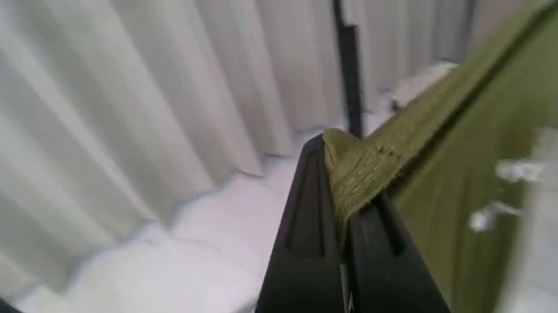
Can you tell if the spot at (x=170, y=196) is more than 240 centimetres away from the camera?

No.

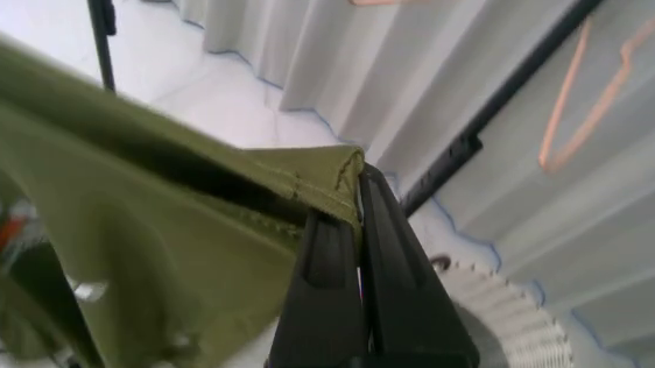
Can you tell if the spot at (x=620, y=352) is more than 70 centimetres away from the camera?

Yes.

